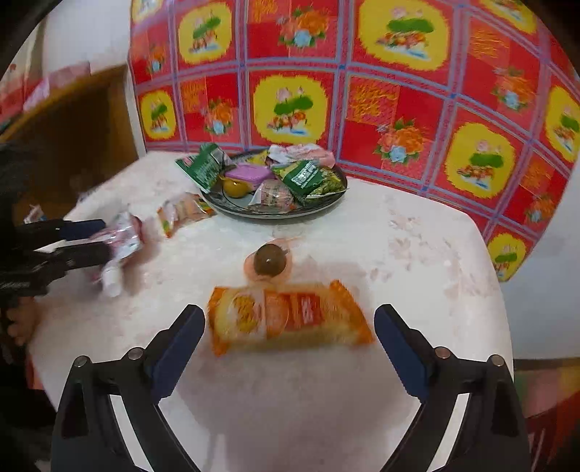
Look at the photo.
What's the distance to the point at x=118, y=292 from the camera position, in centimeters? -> The point at x=118, y=292 sits about 13 centimeters away.
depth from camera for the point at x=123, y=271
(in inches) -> Close to 7 inches.
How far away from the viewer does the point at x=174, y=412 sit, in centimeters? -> Around 9 centimeters.
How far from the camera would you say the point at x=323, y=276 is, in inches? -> Maybe 7 inches.
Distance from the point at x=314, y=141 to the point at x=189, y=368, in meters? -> About 0.31 meters, straight-line.
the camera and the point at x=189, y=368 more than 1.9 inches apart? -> yes
